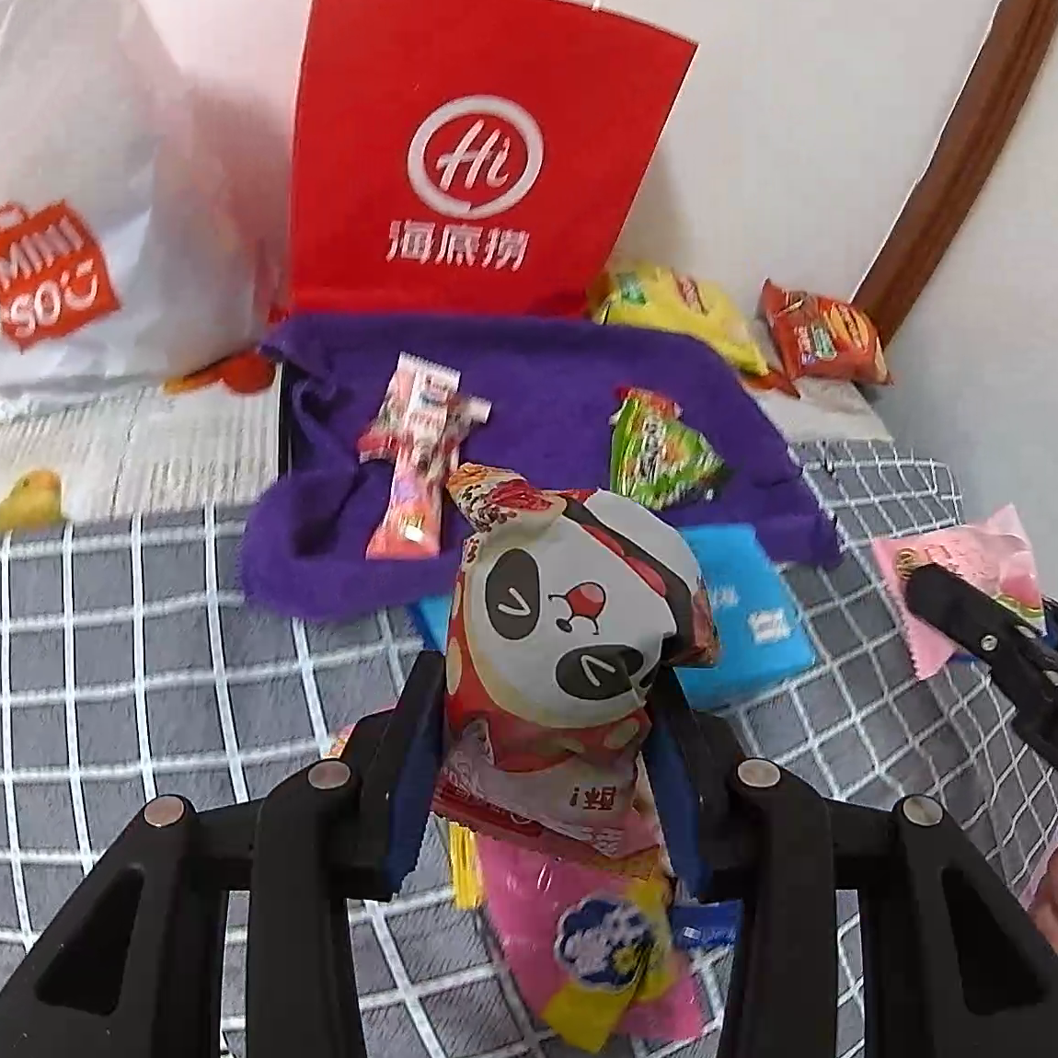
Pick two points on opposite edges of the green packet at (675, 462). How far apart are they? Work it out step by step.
True span ≈ 7.6 cm
Edges: (612, 431), (720, 485)
Apparent span = √((720 − 612)² + (485 − 431)²) = 121 px
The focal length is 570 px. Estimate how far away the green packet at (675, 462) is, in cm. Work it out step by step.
Depth = focal length × true span ÷ apparent span = 570 × 7.6 ÷ 121 = 35.8 cm
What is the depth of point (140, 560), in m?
0.237
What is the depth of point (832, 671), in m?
0.320
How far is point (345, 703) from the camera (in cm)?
23.7
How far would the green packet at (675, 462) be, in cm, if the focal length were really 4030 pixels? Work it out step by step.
Depth = focal length × true span ÷ apparent span = 4030 × 7.6 ÷ 121 = 253.1 cm
